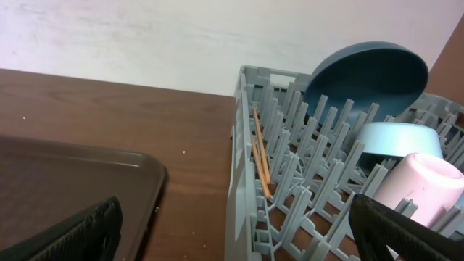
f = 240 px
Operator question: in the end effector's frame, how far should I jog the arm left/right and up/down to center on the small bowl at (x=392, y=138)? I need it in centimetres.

You'd move 22.4 centimetres right and 7.5 centimetres down.

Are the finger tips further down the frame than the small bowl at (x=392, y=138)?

Yes.

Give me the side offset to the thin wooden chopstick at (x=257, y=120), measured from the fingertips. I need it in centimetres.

5.4 centimetres right, more or less.

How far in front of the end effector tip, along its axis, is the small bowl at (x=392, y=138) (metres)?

Around 0.219 metres forward.

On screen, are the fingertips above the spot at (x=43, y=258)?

Yes.

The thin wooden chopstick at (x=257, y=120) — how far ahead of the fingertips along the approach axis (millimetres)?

382 millimetres ahead.

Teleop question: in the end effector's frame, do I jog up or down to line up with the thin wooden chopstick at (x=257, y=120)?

Move the gripper down.

